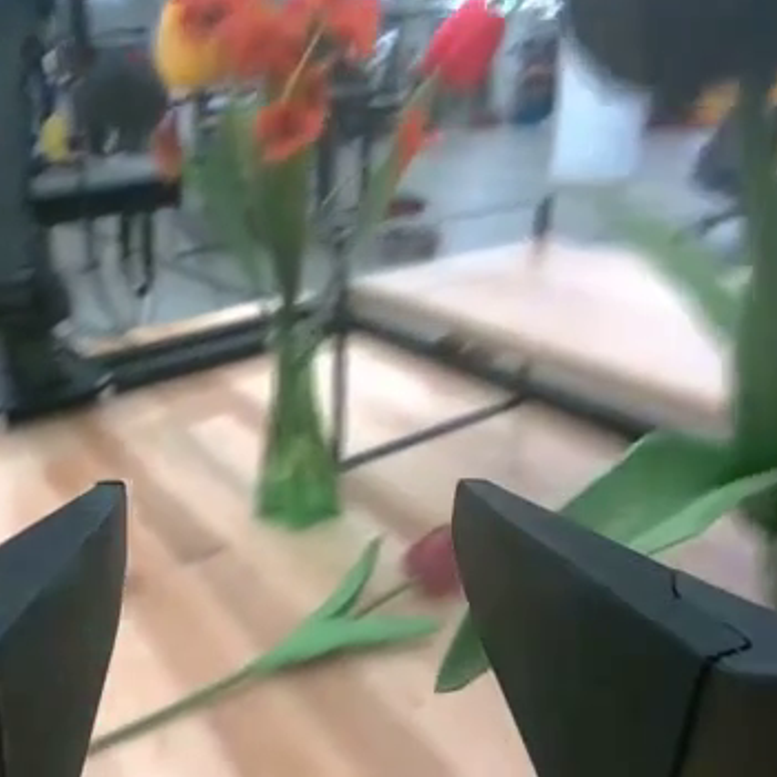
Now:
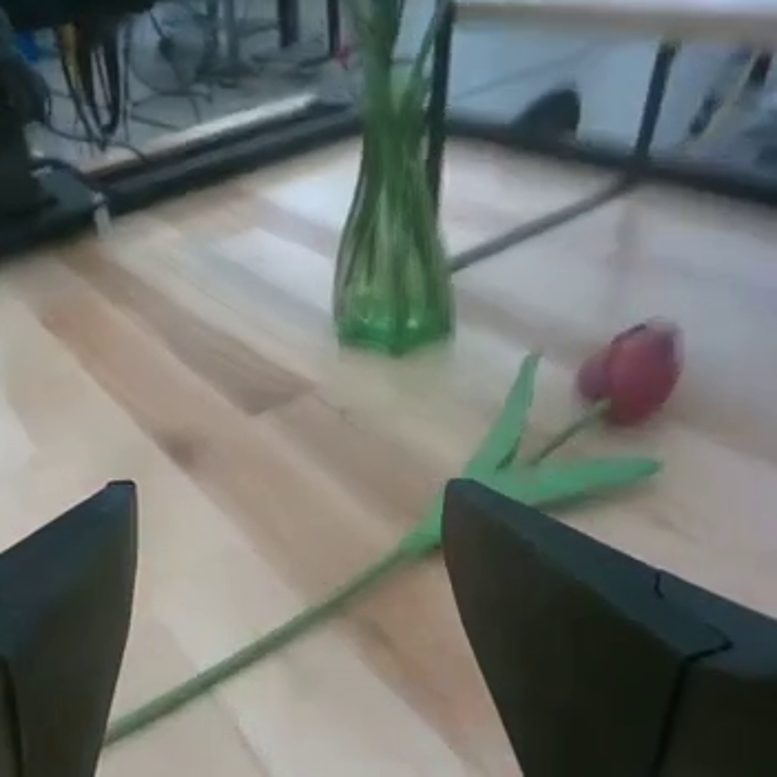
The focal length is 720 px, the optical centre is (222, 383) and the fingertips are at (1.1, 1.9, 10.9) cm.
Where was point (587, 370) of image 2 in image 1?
[408, 554]
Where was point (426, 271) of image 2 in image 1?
[319, 464]
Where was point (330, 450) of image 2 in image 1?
[229, 595]
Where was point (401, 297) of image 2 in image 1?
[300, 484]
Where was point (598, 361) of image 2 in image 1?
[414, 549]
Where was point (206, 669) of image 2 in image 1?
[106, 732]
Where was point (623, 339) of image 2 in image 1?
[431, 533]
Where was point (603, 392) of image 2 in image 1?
[415, 571]
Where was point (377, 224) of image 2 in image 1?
[284, 425]
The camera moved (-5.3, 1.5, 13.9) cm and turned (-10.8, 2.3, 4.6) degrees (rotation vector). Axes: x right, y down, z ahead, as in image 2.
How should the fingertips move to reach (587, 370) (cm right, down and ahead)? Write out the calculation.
Match in image 1: (408, 554)
Lens distortion: small
Corrected for the turn = (408, 554) rotated by (10.8, -2.3, -4.6) degrees = (381, 401)
Disparity in x = 381 - 587 = -206 px
Pixels from centre = 381 - 222 = 159 px
Depth = (focal length · move right - pixels from centre · move ahead) / disparity = (720 · (-5.3) - 159 · 13.9) / (-206) = (-3816 - 2210.1) / (-206) = -6026.1 / (-206) = 29.3 cm
Right of the camera = (x - centre x) · depth / focal length = (587 - 222) · 29.3 / 720 = 14.9 cm
Down from the camera = (y - centre y) · depth / focal length = (370 - 383) · 29.3 / 720 = -0.5 cm
From the fingertips = (right, down, depth) - fingertips = (14.9, -0.5, 29.3) - (1.1, 1.9, 10.9) = (13.8, -2.4, 18.4) cm
If I closed now, would that point be between the fingertips? no
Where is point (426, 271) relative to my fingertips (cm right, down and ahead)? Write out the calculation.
Match in image 1: (319, 464)
Lens distortion: small
Corrected for the turn = (319, 464) rotated by (10.8, -2.3, -4.6) degrees = (290, 321)
Disparity in x = 290 - 426 = -136 px
Pixels from centre = 290 - 222 = 68 px
Depth = (focal length · move right - pixels from centre · move ahead) / disparity = (720 · (-5.3) - 68 · 13.9) / (-136) = (-3816 - 945.2) / (-136) = -4761.2 / (-136) = 35.0 cm
Right of the camera = (x - centre x) · depth / focal length = (426 - 222) · 35.0 / 720 = 9.9 cm
Down from the camera = (y - centre y) · depth / focal length = (271 - 383) · 35.0 / 720 = -5.4 cm
From the fingertips = (right, down, depth) - fingertips = (9.9, -5.4, 35.0) - (1.1, 1.9, 10.9) = (8.8, -7.3, 24.1) cm
If I closed now, would that point be between the fingertips? no
